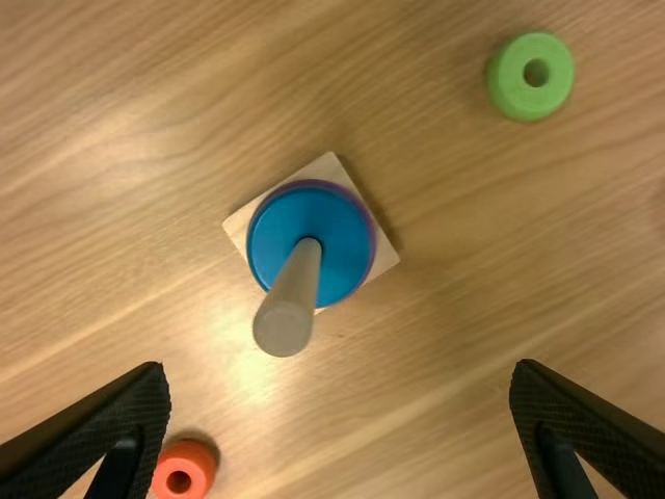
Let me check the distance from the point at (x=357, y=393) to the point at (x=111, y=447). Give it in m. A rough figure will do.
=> 0.25 metres.
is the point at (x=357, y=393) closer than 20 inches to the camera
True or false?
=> True.
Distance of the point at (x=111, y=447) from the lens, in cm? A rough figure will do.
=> 6 centimetres.
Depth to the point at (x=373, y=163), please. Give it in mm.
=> 273 millimetres.
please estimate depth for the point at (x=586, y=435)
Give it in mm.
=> 61 millimetres.
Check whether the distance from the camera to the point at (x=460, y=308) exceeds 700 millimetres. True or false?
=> False.
